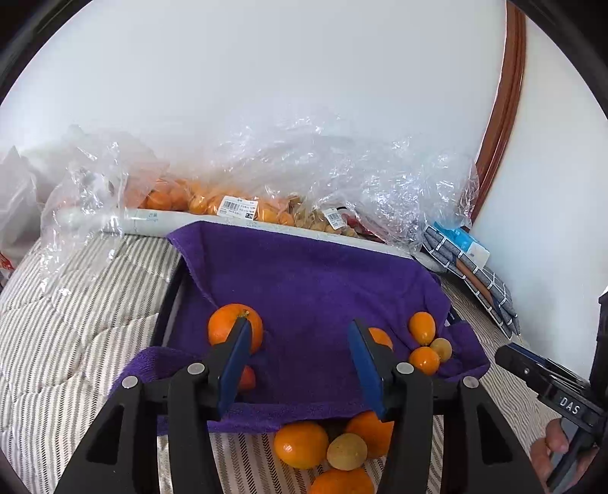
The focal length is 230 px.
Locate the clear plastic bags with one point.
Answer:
(304, 171)

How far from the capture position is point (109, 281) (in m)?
0.183

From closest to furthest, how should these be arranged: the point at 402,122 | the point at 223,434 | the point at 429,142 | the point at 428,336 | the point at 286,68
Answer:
1. the point at 223,434
2. the point at 428,336
3. the point at 286,68
4. the point at 402,122
5. the point at 429,142

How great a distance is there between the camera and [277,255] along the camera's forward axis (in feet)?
0.908

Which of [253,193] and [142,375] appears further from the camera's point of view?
[253,193]

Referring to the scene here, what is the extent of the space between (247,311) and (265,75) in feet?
1.215

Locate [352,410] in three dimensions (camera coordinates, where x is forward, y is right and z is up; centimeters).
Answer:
(12.7, 3.4, -9.5)

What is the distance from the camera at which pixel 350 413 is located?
12.7 centimetres

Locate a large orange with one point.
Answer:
[228,323]

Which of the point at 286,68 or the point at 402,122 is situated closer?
the point at 286,68

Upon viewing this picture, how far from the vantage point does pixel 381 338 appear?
188mm

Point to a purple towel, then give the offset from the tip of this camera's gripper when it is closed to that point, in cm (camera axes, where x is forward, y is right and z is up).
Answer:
(304, 289), offset (12.7, 0.5, 0.6)

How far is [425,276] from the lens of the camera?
12.50 inches

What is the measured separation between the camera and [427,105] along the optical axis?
1.243 ft

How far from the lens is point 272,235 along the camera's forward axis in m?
0.276

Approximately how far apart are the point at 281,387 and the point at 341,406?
5.1 cm

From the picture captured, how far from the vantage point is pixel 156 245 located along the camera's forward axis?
25.3cm

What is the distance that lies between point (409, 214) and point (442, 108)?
320mm

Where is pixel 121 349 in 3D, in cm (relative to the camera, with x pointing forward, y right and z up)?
(13.9, -14.4, -6.9)

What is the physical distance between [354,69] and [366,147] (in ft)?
0.528
